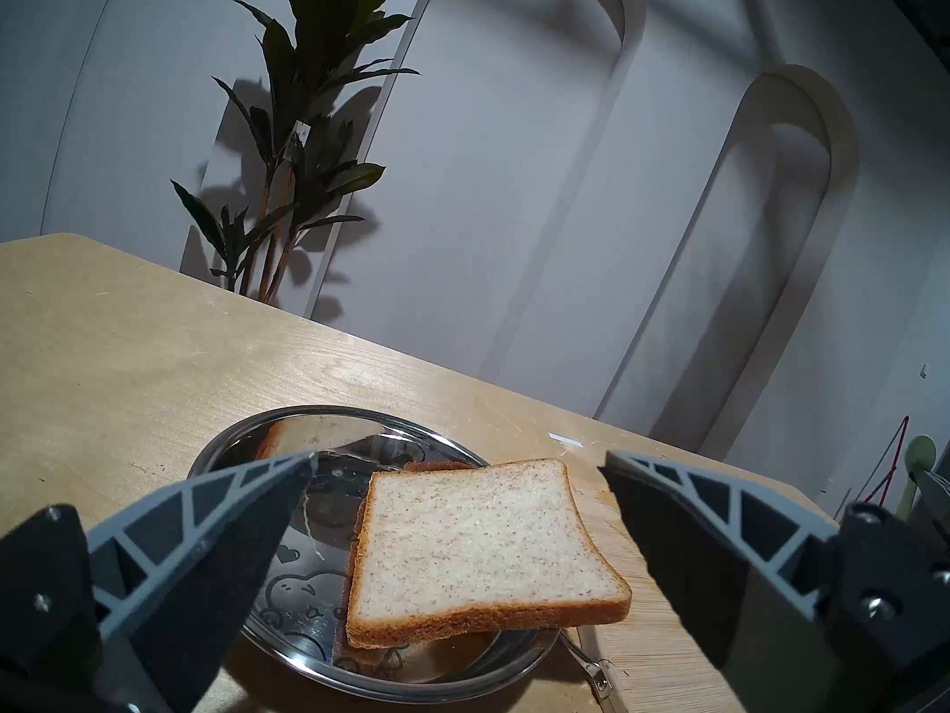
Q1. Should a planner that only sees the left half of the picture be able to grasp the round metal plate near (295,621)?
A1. yes

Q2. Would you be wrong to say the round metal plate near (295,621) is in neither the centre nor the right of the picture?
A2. no

